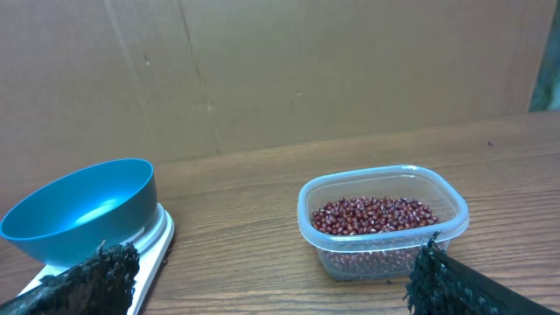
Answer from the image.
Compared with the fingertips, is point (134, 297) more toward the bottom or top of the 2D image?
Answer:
bottom
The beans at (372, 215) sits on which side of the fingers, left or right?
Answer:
right
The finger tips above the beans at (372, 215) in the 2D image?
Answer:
no
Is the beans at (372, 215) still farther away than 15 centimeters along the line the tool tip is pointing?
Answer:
yes
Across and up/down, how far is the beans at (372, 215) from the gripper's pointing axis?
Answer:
right 10.2 centimeters, down 11.7 centimeters
